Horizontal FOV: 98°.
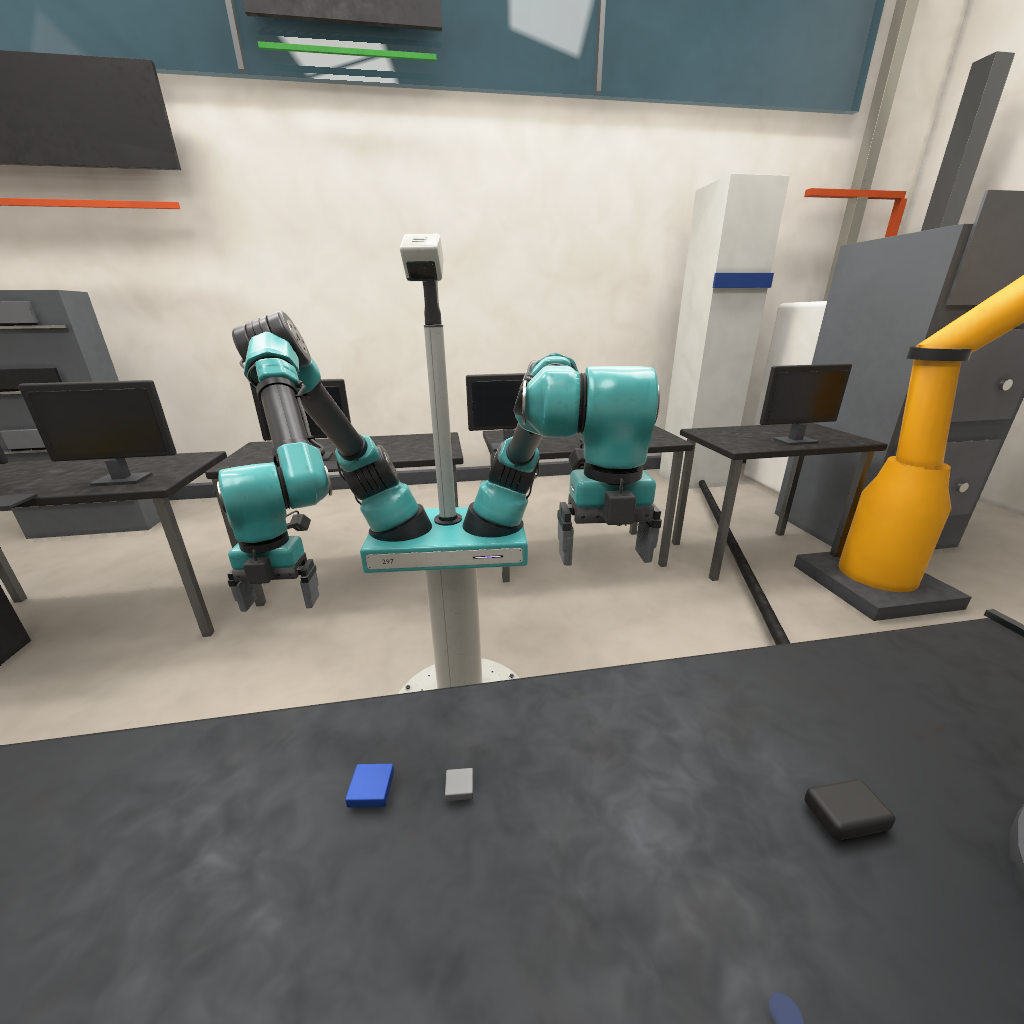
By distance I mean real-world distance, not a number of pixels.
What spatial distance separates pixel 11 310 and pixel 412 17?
3.07m

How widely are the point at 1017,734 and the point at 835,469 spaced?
2.57m

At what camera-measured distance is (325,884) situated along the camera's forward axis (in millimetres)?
552

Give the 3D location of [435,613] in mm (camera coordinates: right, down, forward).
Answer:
(-252, 334, 1463)

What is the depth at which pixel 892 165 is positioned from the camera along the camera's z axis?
384.7cm

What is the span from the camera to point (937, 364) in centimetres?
201.4

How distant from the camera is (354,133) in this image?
3.19 metres

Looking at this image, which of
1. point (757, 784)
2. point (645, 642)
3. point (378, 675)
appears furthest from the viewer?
point (645, 642)

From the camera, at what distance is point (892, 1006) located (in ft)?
1.47

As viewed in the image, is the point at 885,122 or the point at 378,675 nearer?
the point at 378,675

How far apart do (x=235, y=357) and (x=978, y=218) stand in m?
4.70

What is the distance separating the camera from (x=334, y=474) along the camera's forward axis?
413.4 cm

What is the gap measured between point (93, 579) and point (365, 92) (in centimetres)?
368.9

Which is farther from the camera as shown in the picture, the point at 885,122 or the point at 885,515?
the point at 885,122

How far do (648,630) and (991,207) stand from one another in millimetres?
2535

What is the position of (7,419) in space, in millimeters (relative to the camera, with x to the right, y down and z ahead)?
(-3270, -599, 2882)

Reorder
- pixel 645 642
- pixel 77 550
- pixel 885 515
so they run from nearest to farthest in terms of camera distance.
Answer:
1. pixel 645 642
2. pixel 885 515
3. pixel 77 550

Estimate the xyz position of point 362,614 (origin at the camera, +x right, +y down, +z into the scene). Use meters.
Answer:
(-0.785, 0.538, 2.334)

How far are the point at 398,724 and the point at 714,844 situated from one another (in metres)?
0.50

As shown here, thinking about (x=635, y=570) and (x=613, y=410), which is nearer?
(x=613, y=410)

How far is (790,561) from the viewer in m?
2.78

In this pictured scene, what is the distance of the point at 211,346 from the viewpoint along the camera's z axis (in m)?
3.57

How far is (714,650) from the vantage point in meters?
2.05
